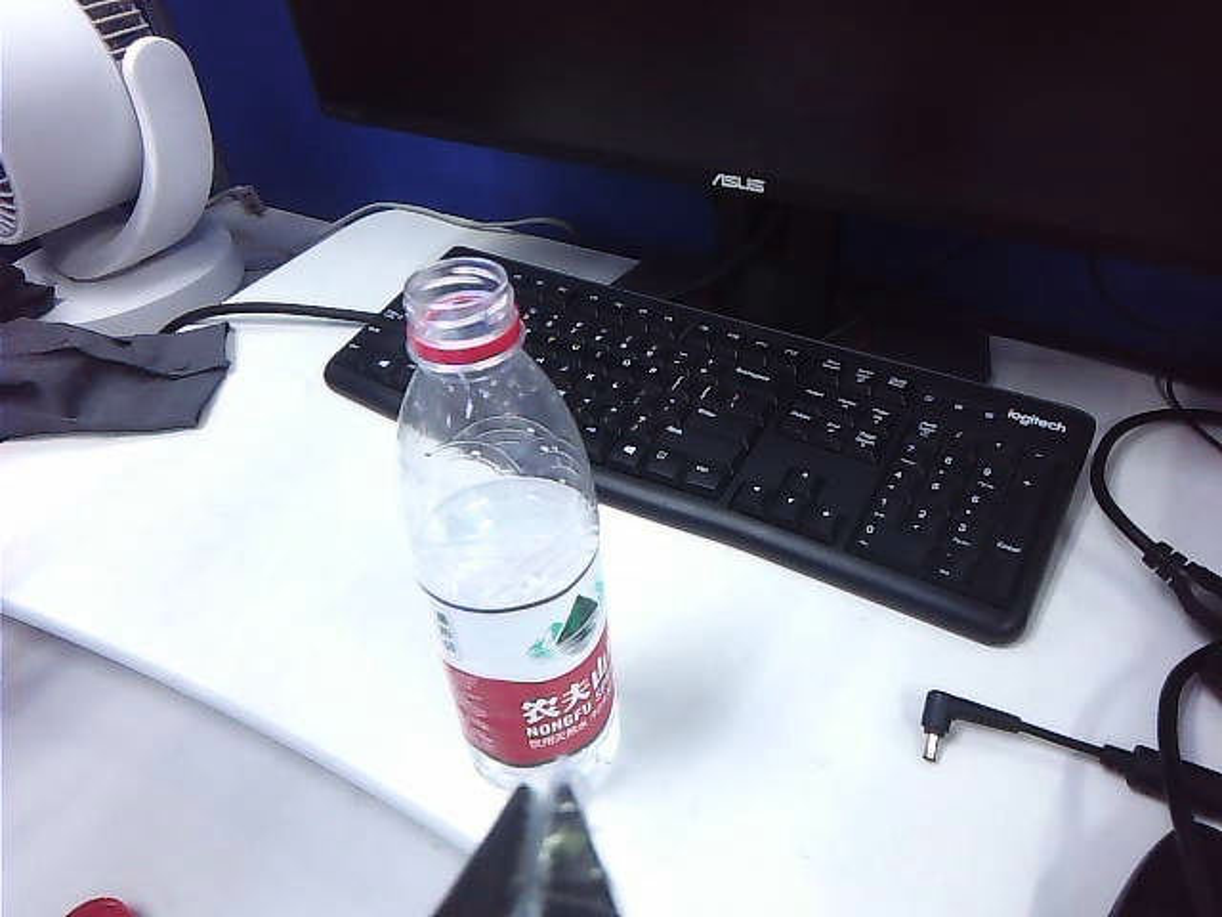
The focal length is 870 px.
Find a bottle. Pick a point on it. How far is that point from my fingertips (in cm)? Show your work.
Where the fingertips would meet: at (540, 794), depth ≈ 9.6 cm
Bottle: at (499, 486), depth ≈ 25.1 cm
Forward = object depth - fingertip depth = 25.1 - 9.6 = 15.5 cm
Right of the fingertips ≈ -2.7 cm
Down from the fingertips ≈ -2.8 cm
Distance = √(forward² + right² + down²) = √(15.5² + (-2.7)² + (-2.8)²) = 16.0 cm
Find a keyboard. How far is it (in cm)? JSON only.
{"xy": [909, 486], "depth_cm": 44.3}
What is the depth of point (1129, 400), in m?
0.523
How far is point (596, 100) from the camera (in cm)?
47.2
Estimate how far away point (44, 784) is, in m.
0.422
